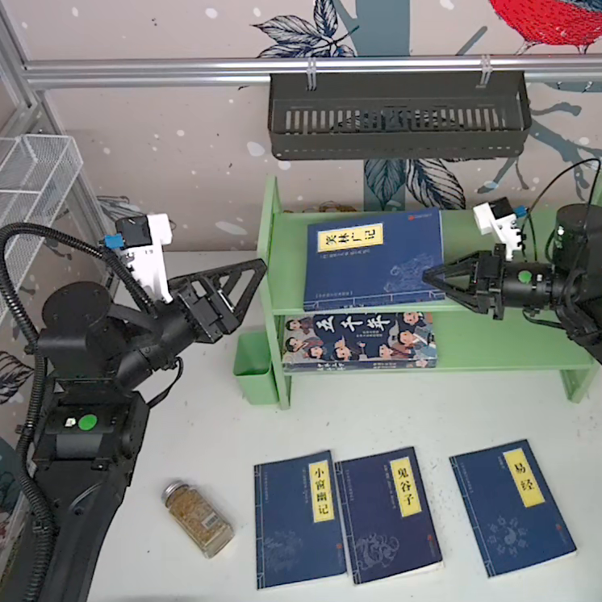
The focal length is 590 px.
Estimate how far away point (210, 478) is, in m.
0.916
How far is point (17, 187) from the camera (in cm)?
89.7
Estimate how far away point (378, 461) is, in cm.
92.7
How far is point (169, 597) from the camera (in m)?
0.812
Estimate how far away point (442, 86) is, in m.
0.940
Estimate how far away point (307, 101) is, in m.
0.935
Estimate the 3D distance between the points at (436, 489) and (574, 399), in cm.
28.4
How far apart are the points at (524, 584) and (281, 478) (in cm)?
38.4
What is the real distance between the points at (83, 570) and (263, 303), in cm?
38.7
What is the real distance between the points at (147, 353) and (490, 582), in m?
0.573
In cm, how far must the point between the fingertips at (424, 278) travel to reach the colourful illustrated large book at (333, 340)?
21.6
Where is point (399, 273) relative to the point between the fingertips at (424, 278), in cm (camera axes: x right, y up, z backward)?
-3.0, 0.8, -1.0
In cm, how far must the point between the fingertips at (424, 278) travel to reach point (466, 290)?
6.5
